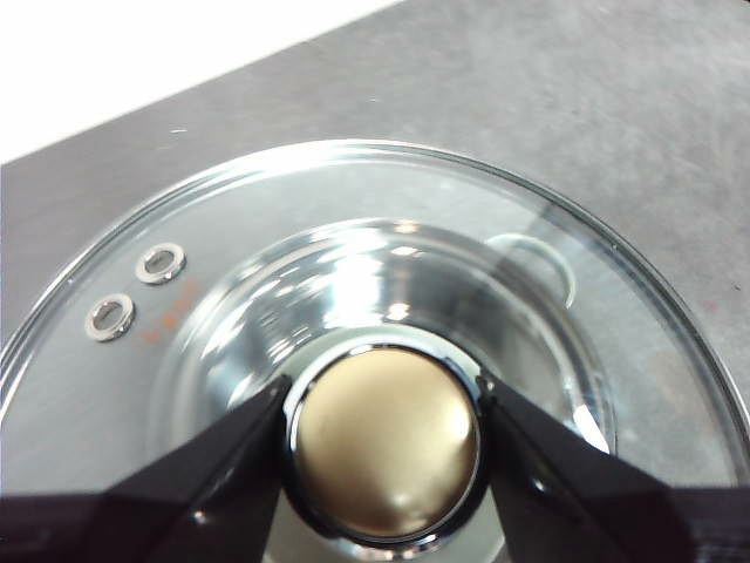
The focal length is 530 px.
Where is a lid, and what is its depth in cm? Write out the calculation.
Pixel: (560, 313)
Opposite edges: (28, 318), (686, 311)
Size in pixels = √((686 - 28)² + (318 - 311)²) = 658 px
Actual size ≈ 20.5 cm
Depth = focal length · actual size / size in pixels = 530 · 20.5 / 658 = 16.5 cm
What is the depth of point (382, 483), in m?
0.098
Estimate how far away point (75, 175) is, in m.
0.544
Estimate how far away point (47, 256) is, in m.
0.492
